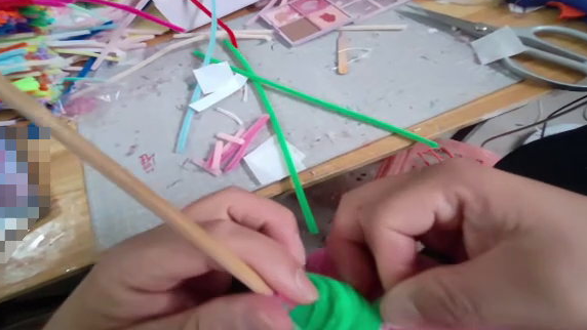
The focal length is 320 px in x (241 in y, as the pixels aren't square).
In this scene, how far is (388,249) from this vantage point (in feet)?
0.421

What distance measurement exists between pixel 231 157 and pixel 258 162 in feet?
0.088

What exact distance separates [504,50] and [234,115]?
28.9 centimetres

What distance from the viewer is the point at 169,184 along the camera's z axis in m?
0.311

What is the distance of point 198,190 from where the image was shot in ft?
0.994

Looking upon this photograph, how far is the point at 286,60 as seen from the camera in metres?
0.350

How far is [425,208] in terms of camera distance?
12.1 cm

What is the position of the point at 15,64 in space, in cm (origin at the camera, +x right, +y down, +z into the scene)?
(-27.9, -13.2, 30.0)

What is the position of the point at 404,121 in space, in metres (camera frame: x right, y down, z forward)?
(0.105, -0.055, 0.298)

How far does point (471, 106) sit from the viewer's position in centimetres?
29.2

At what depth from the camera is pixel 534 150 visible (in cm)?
31.3

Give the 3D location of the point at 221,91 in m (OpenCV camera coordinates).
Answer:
(-0.079, -0.106, 0.336)

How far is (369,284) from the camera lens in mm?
141

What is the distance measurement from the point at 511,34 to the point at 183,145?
0.365m

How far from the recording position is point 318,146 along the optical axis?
0.980 feet
